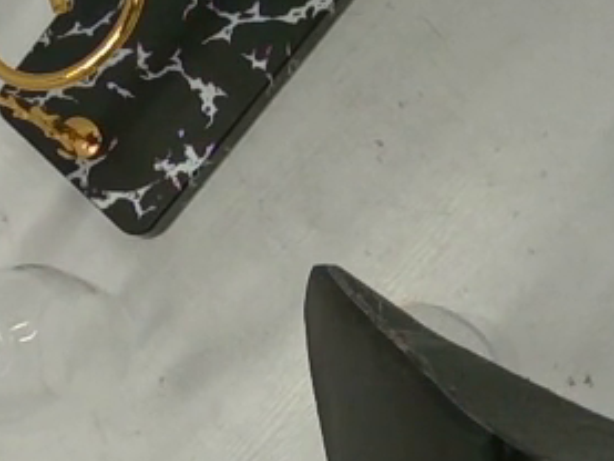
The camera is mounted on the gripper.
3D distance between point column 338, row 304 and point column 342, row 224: 14 in.
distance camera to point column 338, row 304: 5 in.
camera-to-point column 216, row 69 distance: 19 in.
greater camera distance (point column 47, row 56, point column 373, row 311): Point column 47, row 56.
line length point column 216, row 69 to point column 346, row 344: 15 in.
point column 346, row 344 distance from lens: 5 in.
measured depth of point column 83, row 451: 20 in.
